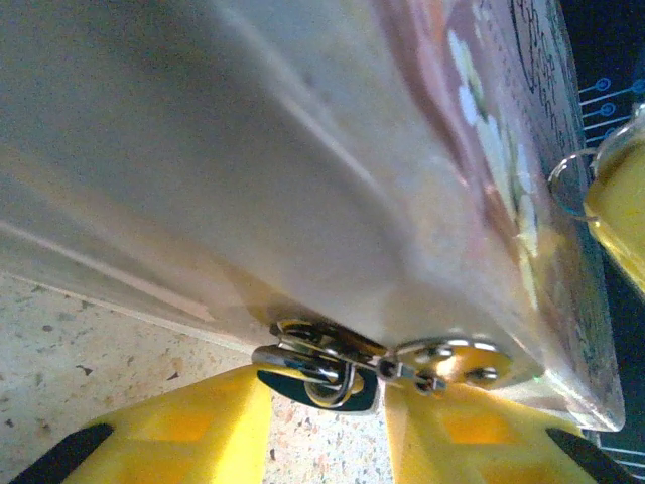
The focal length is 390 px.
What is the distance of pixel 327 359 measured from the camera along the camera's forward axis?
7.5 centimetres

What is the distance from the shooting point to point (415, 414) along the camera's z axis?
67mm

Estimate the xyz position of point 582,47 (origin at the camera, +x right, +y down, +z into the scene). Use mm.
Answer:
(384, -286, 573)

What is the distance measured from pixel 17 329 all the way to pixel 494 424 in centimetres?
9.2

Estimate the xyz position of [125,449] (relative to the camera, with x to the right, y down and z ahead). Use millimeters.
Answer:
(-29, 31, 58)

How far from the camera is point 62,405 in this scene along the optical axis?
8.1 centimetres

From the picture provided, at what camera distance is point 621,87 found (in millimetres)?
549

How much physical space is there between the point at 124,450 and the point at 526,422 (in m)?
0.063

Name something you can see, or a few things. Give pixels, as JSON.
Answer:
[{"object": "padlock", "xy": [303, 383]}, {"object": "hasp", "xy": [448, 357]}]

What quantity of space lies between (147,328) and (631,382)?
28.13 inches

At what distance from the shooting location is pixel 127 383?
0.092m

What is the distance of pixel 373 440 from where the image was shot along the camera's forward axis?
16.3 cm

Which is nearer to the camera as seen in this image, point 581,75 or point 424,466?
point 424,466

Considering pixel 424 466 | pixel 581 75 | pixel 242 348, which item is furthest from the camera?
pixel 581 75

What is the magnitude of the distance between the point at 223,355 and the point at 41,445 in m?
0.045

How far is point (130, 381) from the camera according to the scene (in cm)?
9.2

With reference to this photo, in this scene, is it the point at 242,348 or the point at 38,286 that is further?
the point at 242,348

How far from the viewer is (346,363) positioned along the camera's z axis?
0.077 m
